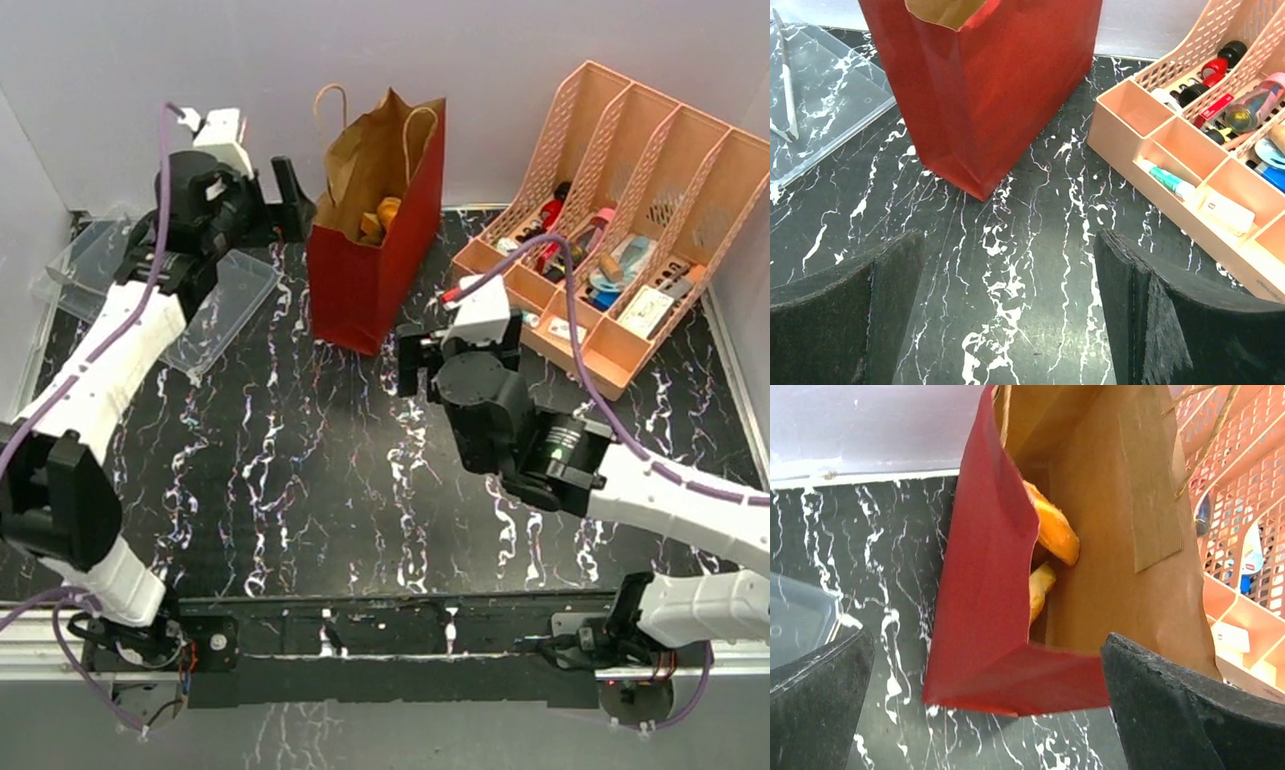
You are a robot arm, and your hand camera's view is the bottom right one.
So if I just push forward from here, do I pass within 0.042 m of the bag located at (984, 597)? no
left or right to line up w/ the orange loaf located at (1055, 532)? right
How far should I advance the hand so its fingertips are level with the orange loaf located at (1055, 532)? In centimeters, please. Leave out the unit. 20.1
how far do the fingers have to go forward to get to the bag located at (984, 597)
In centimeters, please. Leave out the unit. 7.4
